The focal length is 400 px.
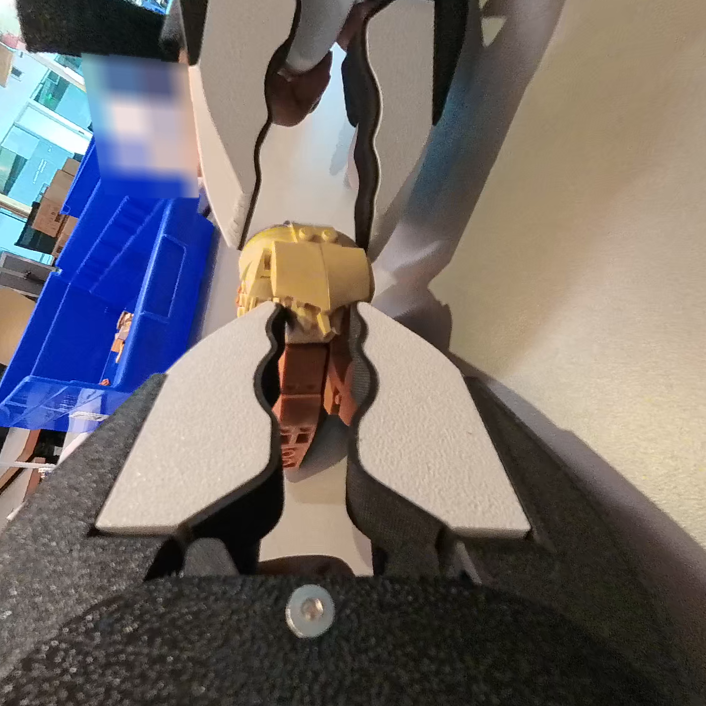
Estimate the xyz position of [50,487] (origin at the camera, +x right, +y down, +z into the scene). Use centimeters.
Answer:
(-5.2, 2.3, 6.4)

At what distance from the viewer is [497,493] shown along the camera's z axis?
0.071 metres

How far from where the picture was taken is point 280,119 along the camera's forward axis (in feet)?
0.613

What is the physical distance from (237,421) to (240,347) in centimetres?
2.6

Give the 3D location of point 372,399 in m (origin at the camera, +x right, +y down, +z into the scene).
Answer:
(0.004, 0.010, 0.088)

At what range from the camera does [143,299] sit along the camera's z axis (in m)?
0.299

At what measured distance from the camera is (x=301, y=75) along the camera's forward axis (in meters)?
0.173

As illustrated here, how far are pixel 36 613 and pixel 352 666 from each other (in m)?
0.041

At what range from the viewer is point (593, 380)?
0.117 metres

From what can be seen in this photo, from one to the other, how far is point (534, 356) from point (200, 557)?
11.1 centimetres

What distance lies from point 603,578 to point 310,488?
0.133m

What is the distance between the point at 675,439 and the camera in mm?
102

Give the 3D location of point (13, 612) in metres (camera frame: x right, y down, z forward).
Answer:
(-0.045, 0.034, 0.049)

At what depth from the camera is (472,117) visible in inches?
7.14

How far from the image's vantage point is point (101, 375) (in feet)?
1.679

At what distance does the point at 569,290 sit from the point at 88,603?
13.8cm

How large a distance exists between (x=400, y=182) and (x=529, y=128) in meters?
0.057

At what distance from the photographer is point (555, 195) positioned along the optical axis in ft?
0.466
